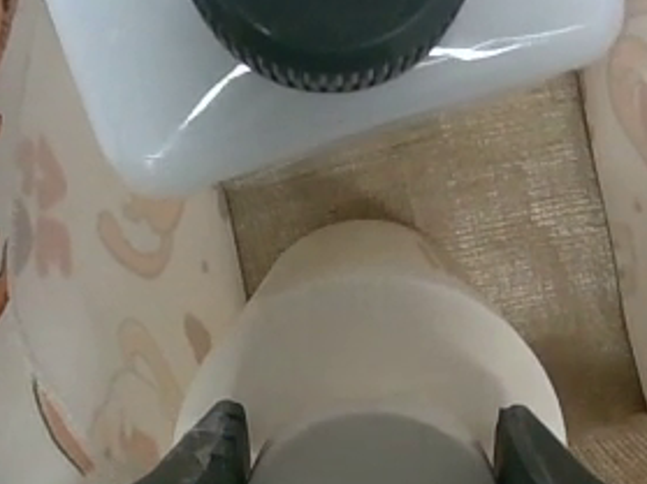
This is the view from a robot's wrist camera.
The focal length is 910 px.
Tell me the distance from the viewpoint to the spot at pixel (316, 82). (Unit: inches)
approximately 4 inches

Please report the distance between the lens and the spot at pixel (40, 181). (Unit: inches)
approximately 7 inches

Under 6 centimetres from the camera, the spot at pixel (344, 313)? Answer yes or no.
no

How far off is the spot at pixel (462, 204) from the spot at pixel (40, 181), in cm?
approximately 14 centimetres

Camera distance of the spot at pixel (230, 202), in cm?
approximately 28 centimetres

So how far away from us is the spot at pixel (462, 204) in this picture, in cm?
approximately 28 centimetres

